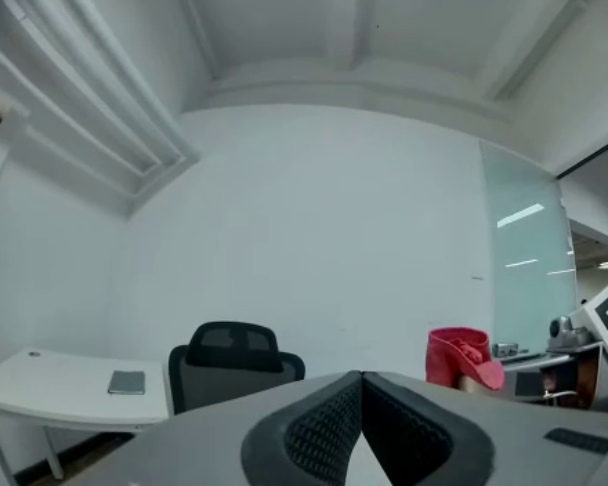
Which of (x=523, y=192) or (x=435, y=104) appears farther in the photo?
(x=435, y=104)

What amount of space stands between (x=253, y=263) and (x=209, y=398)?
67.5 centimetres

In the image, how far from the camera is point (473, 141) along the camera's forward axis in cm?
121.3

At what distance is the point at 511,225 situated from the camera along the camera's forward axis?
3.189 feet

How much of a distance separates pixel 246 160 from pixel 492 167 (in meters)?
1.742

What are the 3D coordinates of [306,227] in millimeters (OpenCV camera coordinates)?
(10, -88, 1162)

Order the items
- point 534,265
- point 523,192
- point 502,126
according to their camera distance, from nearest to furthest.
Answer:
point 534,265, point 523,192, point 502,126

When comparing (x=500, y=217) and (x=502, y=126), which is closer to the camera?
(x=500, y=217)

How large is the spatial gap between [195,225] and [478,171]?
1.917m

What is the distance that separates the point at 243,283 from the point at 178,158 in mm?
1062

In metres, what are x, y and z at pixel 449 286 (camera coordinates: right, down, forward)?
(0.797, 0.231, 0.945)

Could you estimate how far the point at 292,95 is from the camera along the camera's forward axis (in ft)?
5.524

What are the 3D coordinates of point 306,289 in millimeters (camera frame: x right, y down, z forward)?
(6, 236, 1061)

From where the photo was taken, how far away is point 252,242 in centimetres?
118.1

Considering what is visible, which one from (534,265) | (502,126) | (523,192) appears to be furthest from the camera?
(502,126)

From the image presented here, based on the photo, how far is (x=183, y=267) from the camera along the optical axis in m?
1.204

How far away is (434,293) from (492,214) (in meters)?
0.720

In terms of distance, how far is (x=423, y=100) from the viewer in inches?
61.08

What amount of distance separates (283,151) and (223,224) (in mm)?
589

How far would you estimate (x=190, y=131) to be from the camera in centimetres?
153.6

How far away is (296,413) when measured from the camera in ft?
0.200

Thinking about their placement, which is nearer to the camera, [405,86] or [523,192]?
[523,192]

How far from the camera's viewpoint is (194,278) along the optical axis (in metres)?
1.173
